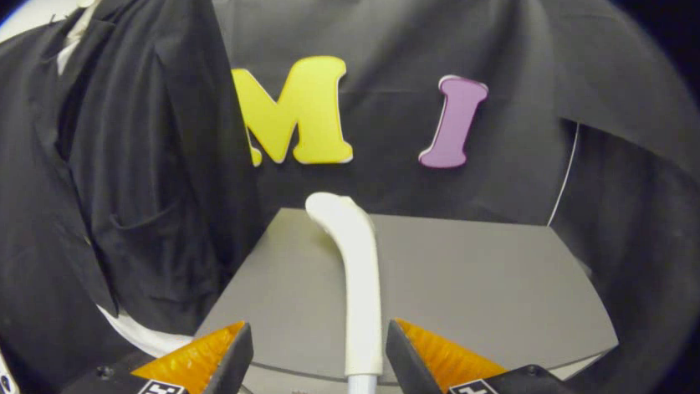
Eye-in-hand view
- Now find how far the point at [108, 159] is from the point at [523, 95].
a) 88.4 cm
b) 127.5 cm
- a)
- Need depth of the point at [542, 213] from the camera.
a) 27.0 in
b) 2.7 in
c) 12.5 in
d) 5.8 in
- a)
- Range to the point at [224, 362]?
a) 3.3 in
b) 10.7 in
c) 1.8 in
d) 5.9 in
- a)
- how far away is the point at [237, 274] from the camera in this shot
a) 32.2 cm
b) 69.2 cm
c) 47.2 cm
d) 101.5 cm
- a)
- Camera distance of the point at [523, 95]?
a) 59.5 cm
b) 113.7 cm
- a)
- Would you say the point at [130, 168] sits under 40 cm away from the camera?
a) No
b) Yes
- b)
